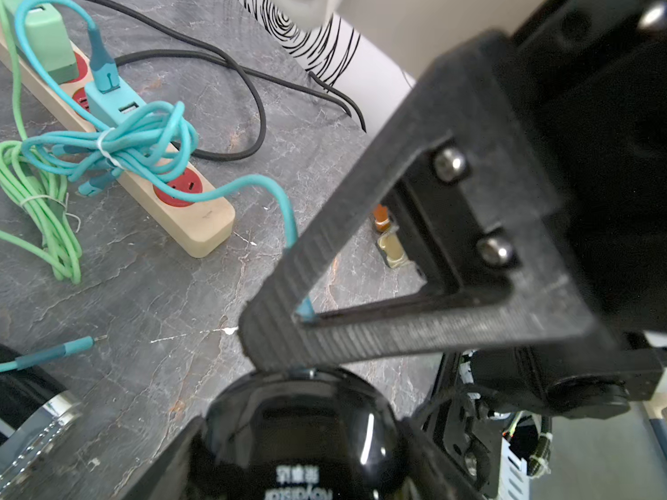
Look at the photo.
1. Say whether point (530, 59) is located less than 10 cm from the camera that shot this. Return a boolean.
true
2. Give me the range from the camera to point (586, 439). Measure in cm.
42.0 cm
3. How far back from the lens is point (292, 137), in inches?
16.1 in
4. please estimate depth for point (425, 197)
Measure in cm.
8.3 cm
